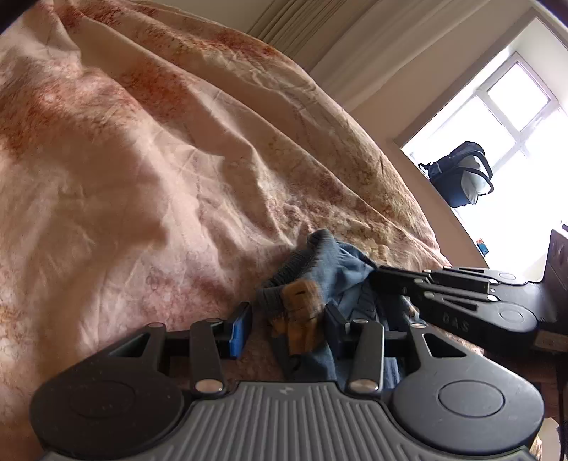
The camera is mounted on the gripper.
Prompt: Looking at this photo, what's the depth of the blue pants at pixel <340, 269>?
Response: about 6.9 inches

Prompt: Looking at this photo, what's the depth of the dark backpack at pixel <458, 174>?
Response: about 53.4 inches

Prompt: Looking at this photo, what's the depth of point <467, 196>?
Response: about 54.3 inches

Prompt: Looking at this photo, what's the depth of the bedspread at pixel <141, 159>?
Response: about 5.2 inches

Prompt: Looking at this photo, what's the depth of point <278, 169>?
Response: about 10.8 inches

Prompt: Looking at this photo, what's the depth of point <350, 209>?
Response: about 12.0 inches

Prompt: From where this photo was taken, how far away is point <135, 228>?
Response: about 4.6 inches

